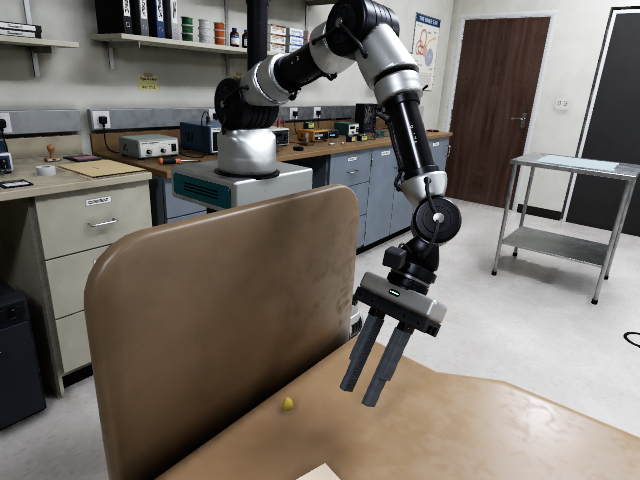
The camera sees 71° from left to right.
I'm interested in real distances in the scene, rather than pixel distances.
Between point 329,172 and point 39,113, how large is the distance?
1.58 m

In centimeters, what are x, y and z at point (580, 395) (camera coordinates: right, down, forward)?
(119.4, 71.2, 203.7)

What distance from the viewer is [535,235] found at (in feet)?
11.19

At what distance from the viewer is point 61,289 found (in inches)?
67.54

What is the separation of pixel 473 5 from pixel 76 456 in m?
5.32

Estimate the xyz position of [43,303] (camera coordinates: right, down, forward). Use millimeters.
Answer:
(-1063, 244, 1709)

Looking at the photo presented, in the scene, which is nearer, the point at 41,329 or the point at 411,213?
the point at 41,329

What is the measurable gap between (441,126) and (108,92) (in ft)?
13.43

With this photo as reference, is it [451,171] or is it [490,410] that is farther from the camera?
[451,171]

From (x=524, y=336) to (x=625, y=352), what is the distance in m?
0.51

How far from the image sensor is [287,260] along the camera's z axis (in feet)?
2.39

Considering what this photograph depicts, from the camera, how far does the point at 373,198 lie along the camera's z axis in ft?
11.10

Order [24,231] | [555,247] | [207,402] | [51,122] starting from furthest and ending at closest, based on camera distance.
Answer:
[555,247]
[51,122]
[24,231]
[207,402]

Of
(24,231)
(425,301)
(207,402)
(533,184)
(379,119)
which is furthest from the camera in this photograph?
(533,184)

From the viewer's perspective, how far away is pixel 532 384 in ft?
6.88

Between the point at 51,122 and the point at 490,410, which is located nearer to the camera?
the point at 490,410

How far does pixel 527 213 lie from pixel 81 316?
4649mm

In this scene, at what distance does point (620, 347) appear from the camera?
96.27 inches

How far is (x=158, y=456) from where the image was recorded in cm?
60.9

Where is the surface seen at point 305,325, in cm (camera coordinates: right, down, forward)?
(-2.7, 15.7, 81.7)

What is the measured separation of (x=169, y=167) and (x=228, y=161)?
1.10m

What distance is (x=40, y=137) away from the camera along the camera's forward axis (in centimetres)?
204.6

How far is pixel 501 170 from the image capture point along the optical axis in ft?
16.73
